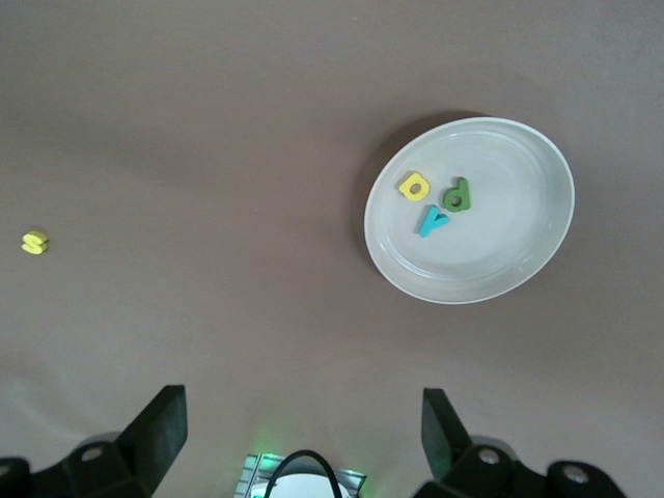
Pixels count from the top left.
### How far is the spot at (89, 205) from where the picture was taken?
Somewhere near 41.3 centimetres.

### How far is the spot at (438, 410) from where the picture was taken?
Somewhere near 12.8 centimetres.

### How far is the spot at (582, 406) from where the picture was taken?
Somewhere near 55.0 centimetres.

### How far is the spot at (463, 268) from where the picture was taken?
Somewhere near 43.6 centimetres.

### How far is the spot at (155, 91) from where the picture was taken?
Somewhere near 35.5 centimetres.

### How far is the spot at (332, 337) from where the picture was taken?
Somewhere near 49.8 centimetres.

